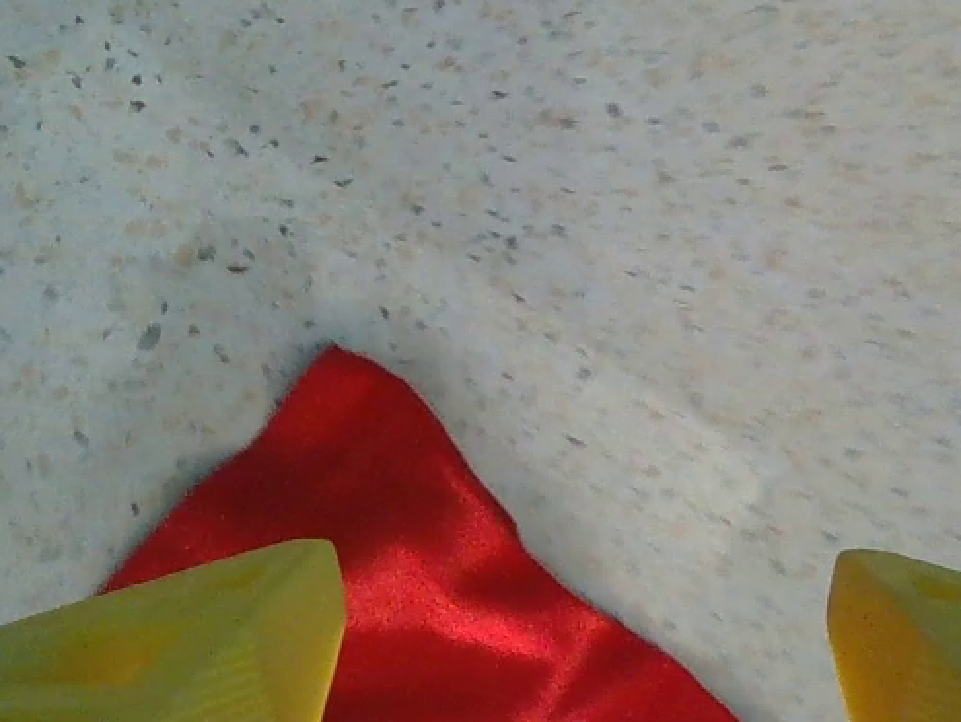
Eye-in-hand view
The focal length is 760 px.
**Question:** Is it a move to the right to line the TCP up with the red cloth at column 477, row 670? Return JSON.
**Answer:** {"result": false}

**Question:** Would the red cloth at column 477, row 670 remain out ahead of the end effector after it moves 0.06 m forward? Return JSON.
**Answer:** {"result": false}

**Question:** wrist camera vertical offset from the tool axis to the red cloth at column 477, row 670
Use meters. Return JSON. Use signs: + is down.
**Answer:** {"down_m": 0.078}

